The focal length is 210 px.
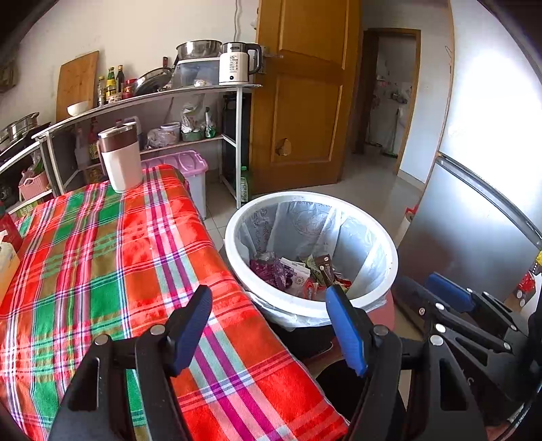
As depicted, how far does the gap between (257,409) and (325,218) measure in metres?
0.326

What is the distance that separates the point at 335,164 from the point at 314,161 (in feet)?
0.732

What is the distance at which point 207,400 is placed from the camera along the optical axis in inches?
4.60

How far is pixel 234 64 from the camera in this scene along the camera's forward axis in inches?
28.37

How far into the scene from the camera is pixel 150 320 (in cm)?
16.4

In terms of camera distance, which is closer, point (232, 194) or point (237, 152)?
point (237, 152)

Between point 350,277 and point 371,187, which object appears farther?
point 371,187

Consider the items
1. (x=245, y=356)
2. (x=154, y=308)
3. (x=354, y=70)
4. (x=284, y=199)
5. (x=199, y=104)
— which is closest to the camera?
(x=245, y=356)

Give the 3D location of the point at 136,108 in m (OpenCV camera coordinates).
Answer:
(-0.809, -0.763, 0.920)

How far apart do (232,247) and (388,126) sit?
3.674m

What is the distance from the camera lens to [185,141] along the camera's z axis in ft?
3.623

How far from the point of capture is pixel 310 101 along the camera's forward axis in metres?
1.134

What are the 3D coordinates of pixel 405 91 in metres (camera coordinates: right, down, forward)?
(2.318, -2.371, 2.306)

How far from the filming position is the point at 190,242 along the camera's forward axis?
0.251m

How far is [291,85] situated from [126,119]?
3.262ft

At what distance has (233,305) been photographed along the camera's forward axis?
7.51 inches

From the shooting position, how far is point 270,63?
87.2cm
